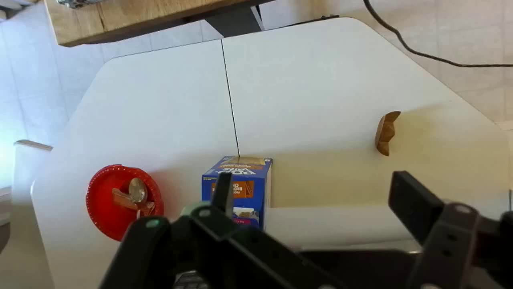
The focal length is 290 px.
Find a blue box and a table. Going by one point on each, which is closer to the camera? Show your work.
Blue box: at (244, 184), depth ≈ 40.8 cm
Table: at (160, 108), depth ≈ 55.2 cm
Compare the depths: 40.8 < 55.2
Closer to the camera: blue box
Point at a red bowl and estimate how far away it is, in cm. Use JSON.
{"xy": [99, 197], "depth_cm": 56.3}
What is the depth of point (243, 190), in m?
0.41
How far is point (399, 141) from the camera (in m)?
0.51
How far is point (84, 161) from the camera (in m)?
0.59
